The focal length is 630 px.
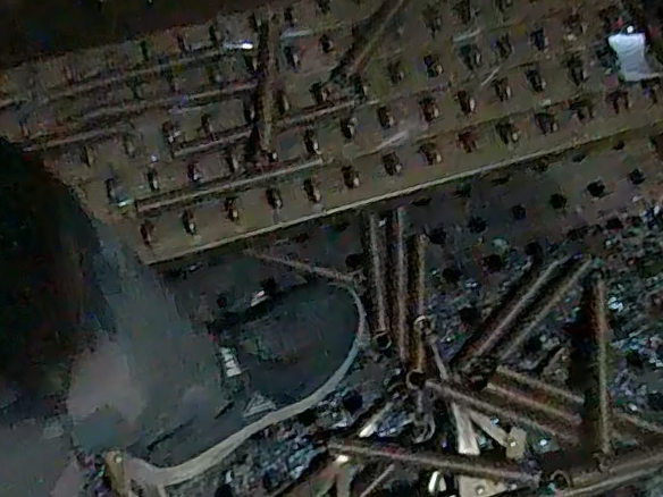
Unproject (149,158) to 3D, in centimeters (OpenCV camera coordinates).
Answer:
(-19.5, -9.6, 67.7)

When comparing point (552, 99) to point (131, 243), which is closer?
point (131, 243)

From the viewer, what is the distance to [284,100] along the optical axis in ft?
2.258

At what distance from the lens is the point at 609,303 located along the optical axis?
0.707 m

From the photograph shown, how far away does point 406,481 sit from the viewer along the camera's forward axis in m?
0.614

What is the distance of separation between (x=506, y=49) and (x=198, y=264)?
0.422m

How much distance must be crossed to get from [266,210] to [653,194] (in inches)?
17.82

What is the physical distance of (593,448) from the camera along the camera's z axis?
619mm

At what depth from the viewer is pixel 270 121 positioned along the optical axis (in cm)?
68.0

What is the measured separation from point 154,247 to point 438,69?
1.207ft

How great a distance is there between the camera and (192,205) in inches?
25.97

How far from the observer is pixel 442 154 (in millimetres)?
687

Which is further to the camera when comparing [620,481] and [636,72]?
[636,72]

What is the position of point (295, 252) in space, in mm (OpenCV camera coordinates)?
(-39, 4, 692)

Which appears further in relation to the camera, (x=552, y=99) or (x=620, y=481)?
(x=552, y=99)

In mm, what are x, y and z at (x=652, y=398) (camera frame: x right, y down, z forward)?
(335, 157, 661)

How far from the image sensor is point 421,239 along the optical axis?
0.717 m

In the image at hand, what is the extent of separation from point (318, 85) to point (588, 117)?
30.3 centimetres

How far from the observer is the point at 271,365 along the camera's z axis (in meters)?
0.633

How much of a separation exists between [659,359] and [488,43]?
39.5 cm

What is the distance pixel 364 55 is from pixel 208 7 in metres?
0.178
